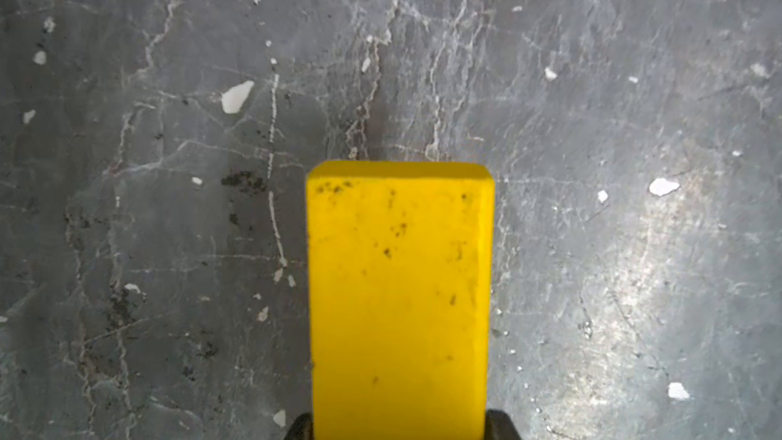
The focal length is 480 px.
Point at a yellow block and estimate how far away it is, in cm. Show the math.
Pixel: (401, 221)
Edges: (313, 392), (484, 392)
Size in pixels = 484 - 313 = 171 px
Actual size: about 2.7 cm
Depth = focal length * actual size / size in pixels = 480 * 2.7 / 171 = 7.6 cm
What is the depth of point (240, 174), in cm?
11.5
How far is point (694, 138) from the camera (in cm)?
11.5
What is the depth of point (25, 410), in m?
0.121
